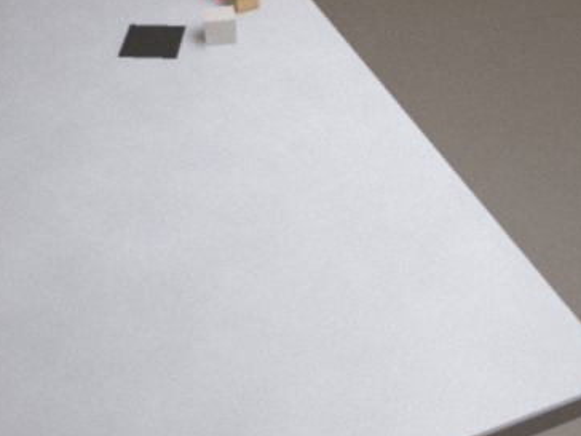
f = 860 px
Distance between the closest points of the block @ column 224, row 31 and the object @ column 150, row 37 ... 2.1 cm
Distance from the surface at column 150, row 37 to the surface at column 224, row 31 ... 8.1 cm
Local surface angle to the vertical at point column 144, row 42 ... 90 deg
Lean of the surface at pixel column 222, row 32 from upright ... 0 deg
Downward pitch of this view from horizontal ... 44 deg
